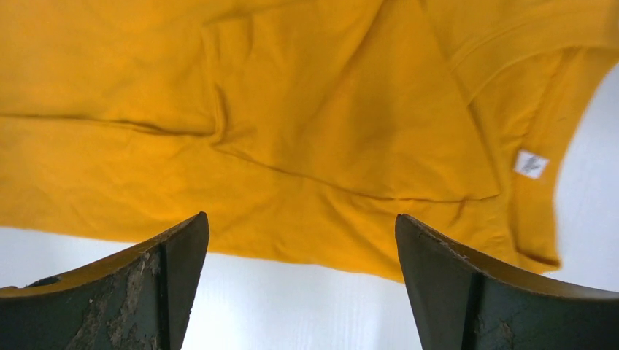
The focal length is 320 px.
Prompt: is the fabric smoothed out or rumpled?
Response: rumpled, with loose folds

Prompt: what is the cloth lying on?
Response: a plain white surface

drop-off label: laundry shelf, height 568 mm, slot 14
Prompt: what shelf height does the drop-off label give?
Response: the label gives a shelf height of 568 mm.

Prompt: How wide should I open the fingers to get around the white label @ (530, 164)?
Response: Around 18 mm.

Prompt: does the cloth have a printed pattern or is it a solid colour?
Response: solid colour, no print

